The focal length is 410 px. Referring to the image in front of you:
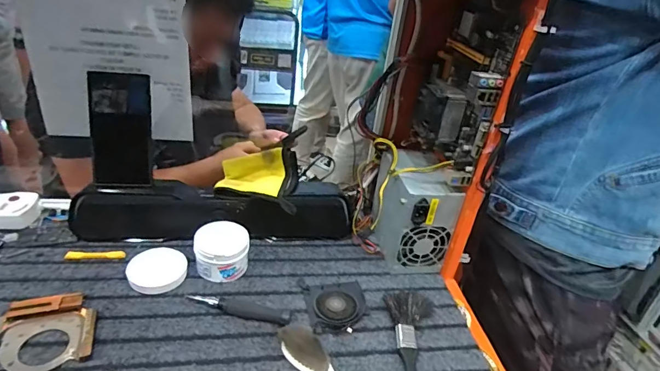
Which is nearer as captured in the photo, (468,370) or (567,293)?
(468,370)

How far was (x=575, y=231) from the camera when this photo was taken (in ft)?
2.014

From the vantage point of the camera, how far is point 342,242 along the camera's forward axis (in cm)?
70.8

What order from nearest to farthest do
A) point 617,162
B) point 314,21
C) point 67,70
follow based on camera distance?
point 617,162, point 67,70, point 314,21

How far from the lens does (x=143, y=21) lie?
1.907ft

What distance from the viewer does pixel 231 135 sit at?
924 mm

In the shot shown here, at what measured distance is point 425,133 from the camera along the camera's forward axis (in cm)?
60.7

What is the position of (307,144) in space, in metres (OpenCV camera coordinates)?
(-0.132, -0.243, 2.462)

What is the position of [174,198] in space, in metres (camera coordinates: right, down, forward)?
(-0.240, 0.021, 0.637)

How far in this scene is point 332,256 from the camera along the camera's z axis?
0.676 m

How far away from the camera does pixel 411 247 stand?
631 mm

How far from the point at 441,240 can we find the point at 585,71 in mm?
304

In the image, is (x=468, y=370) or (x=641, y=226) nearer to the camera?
(x=468, y=370)

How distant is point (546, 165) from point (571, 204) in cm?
6.6

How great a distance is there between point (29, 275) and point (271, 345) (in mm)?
352

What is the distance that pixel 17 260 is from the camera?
58.9 cm

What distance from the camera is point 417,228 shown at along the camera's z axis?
610 mm

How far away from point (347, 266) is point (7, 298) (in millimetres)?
460

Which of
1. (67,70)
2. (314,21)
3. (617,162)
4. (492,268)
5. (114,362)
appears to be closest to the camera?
(114,362)

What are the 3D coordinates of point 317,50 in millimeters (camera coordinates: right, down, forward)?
(-63, -665, 2030)

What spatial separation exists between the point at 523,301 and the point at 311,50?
1.668 metres

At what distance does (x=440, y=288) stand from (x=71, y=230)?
57.0 centimetres

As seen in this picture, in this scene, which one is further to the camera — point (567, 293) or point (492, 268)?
point (492, 268)
